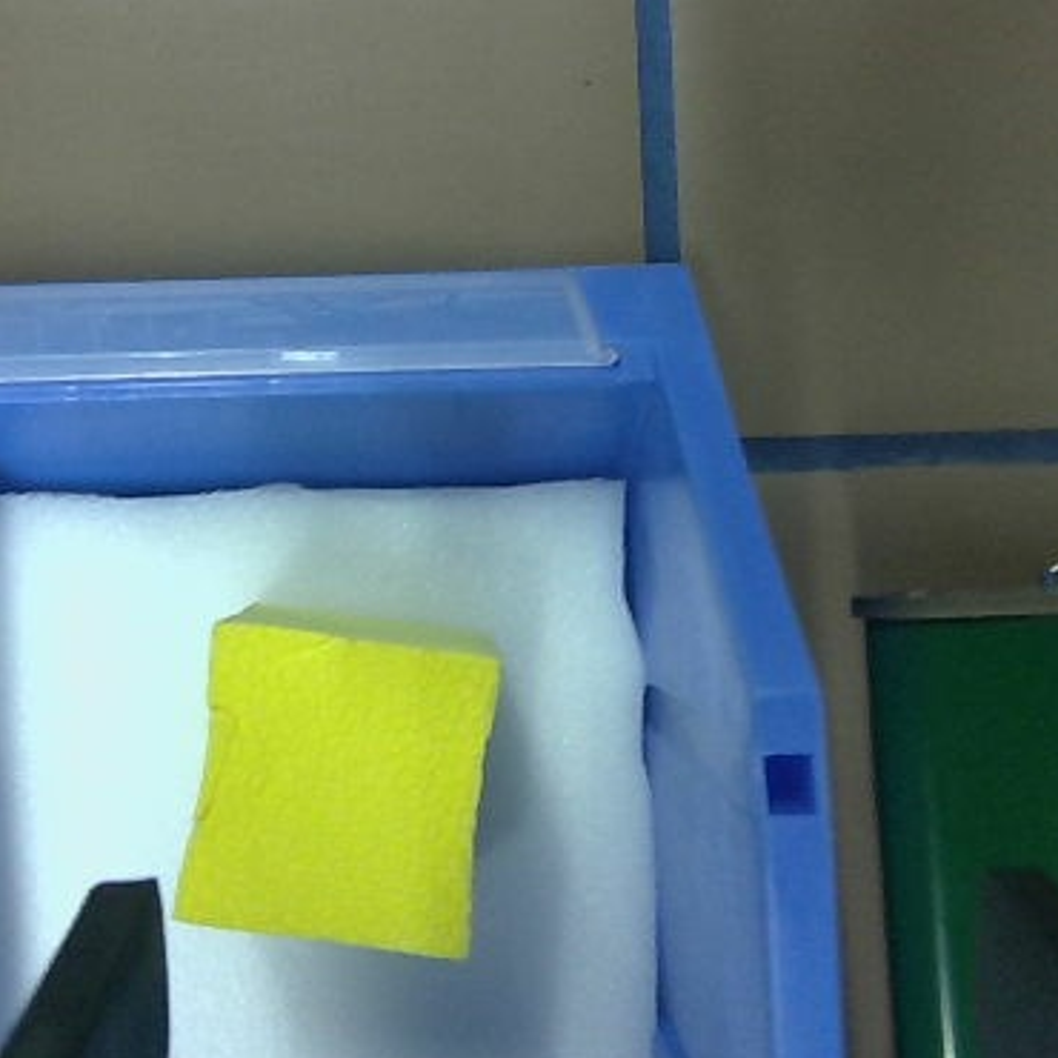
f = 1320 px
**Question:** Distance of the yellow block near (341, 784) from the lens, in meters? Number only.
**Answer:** 0.265

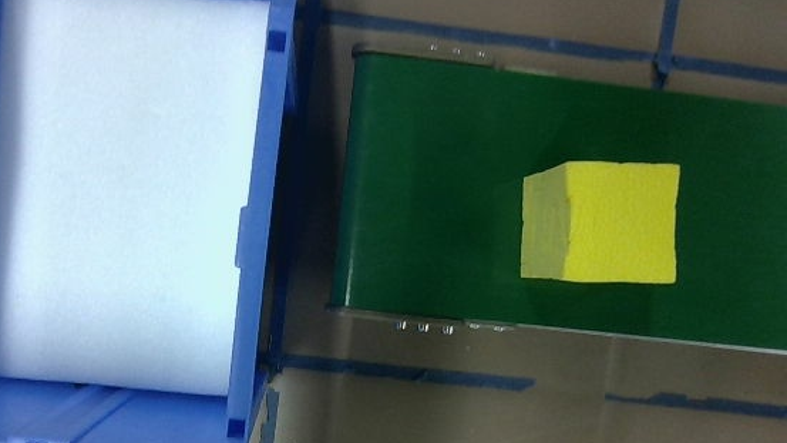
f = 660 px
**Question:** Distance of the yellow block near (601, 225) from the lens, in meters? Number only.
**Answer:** 0.321

